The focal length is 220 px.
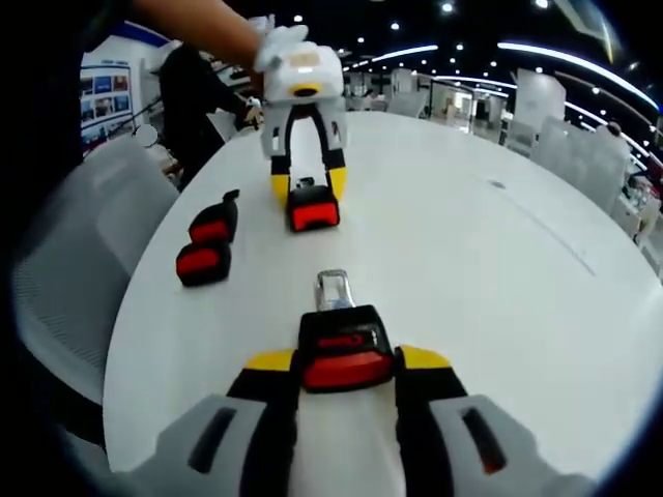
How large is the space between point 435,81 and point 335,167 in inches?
258.62

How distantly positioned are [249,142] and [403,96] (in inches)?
53.34

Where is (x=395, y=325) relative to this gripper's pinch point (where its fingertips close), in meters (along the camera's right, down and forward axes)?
(0.035, -0.012, 0.016)

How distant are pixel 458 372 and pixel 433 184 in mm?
291

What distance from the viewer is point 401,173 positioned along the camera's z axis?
1.165ft

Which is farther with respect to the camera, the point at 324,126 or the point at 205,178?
the point at 205,178

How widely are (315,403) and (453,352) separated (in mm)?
94

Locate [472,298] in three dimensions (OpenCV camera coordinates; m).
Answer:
(0.109, 0.037, 0.152)

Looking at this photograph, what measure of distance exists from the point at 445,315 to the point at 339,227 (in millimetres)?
140

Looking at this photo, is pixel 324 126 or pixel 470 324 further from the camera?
pixel 324 126

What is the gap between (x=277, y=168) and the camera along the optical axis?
0.224 m

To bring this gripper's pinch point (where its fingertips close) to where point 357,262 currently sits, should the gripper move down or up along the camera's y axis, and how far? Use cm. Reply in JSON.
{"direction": "up", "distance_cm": 5.4}

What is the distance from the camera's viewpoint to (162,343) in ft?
0.407

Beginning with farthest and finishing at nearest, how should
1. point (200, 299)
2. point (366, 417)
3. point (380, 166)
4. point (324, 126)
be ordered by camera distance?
1. point (380, 166)
2. point (324, 126)
3. point (200, 299)
4. point (366, 417)

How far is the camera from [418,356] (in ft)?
0.286

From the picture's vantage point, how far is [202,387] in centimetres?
10.4

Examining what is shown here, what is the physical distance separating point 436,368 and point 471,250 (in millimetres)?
162

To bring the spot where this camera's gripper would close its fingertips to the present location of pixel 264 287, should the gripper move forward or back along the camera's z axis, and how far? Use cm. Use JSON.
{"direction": "forward", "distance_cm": 4.7}

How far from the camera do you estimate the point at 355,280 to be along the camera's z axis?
17.6cm

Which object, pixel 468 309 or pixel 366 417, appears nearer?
pixel 366 417

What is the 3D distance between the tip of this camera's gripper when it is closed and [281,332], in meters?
0.047

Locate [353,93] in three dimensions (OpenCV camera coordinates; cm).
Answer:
(40.3, -440.6, 486.0)

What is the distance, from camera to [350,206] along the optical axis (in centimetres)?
26.6

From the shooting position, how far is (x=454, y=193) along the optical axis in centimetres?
29.7

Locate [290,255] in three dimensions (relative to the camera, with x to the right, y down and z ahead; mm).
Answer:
(-45, 2, 201)

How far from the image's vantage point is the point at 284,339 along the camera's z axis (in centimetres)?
13.7

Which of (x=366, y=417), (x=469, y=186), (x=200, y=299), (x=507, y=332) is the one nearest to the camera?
(x=366, y=417)
